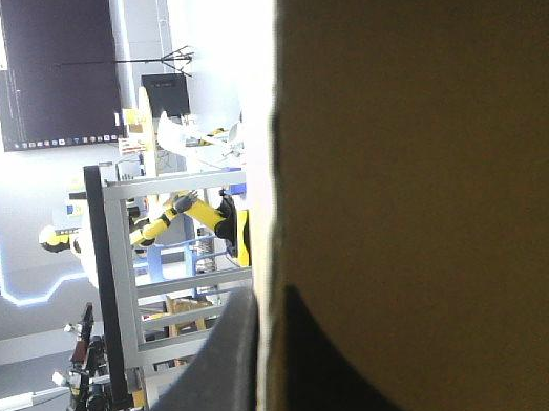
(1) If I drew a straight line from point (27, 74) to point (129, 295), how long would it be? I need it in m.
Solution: around 4.01 metres
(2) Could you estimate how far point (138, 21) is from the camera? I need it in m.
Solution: around 5.17 metres
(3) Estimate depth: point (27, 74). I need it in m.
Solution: around 4.96 metres
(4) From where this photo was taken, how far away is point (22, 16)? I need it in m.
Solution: around 4.87 metres
